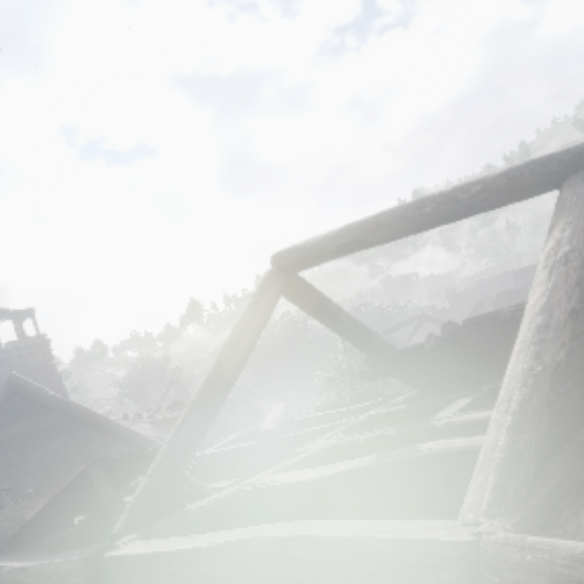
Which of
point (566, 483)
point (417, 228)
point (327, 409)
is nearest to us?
point (566, 483)

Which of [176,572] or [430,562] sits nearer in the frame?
[430,562]

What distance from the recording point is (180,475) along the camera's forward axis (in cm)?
804

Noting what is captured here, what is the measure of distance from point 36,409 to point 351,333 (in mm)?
9422

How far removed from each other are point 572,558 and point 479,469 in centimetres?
113

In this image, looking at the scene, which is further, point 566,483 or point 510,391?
point 510,391

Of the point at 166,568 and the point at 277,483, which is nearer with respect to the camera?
the point at 166,568

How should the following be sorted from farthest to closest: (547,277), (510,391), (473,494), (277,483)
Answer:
(277,483), (547,277), (510,391), (473,494)

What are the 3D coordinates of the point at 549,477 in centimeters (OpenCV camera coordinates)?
(196, 146, 508)

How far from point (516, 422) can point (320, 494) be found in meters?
3.23

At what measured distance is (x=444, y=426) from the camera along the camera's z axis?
907 centimetres

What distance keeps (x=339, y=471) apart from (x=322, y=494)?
14.9 inches

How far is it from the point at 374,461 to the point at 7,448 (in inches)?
468

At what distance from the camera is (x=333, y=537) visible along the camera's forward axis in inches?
193

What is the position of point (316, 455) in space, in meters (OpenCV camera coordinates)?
(0.36, 2.57, 9.96)

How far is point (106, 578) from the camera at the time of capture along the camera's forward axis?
7.00 metres

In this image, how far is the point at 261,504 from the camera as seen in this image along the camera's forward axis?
8.31 meters

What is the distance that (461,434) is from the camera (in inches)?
350

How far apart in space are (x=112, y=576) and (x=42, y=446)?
11042 mm

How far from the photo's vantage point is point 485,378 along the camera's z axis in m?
13.4

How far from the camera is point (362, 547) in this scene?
15.5 feet

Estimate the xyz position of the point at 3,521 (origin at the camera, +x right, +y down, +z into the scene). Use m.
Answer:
(-4.66, 3.73, 9.95)

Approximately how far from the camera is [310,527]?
5295mm
